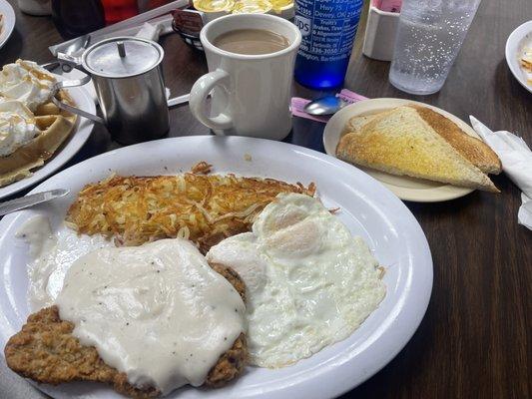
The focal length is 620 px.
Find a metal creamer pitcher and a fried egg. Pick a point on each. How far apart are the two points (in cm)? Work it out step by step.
Metal creamer pitcher: pixel (125, 87), depth ≈ 48.9 cm
Fried egg: pixel (300, 279), depth ≈ 42.7 cm
Offset in the image plane ≈ 19.7 cm
Depth offset = 48.9 − 42.7 = 6.2 cm
Total distance = √(offset in the image plane² + depth offset²) = √(19.7² + 6.2²) = 20.7 cm
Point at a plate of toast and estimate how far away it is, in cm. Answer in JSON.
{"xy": [413, 150], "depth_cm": 50.7}
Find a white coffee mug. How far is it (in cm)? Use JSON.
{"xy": [247, 81], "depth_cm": 47.6}
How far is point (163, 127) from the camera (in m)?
0.538
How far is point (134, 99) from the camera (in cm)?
50.0
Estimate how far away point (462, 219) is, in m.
0.477
